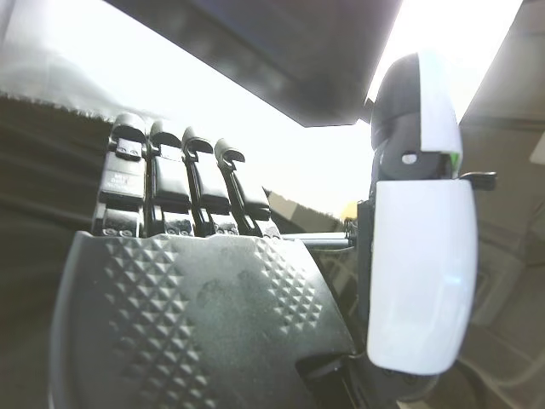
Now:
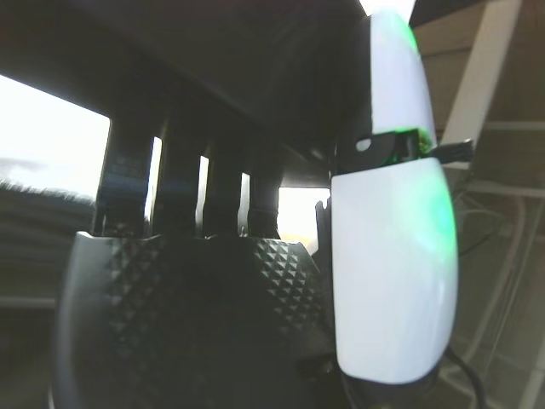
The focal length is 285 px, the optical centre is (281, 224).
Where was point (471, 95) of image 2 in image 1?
out of view
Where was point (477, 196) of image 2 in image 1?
out of view
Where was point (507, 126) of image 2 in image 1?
out of view
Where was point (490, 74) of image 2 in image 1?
out of view
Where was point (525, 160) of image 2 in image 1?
out of view
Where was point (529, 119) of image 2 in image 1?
out of view
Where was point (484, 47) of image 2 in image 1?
out of view
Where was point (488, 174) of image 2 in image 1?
out of view
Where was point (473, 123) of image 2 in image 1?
out of view
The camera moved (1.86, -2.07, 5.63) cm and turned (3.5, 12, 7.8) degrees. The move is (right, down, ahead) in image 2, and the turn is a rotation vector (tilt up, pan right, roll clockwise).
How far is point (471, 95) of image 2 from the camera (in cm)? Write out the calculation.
In image 1: out of view, so can't triangulate
Depth ~ 175.2 cm
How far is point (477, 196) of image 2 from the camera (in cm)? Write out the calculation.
In image 1: out of view, so can't triangulate
Depth ~ 172.1 cm
